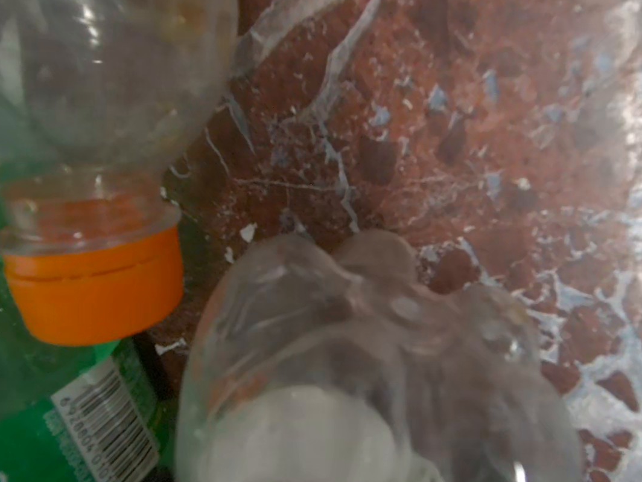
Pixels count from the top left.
Would you mind estimating how wide the orange cap is in centimetres?
Answer: 1.6 cm.
Guess how far the orange cap is from the lens. In centimetres, please.
Answer: 7.5 cm.
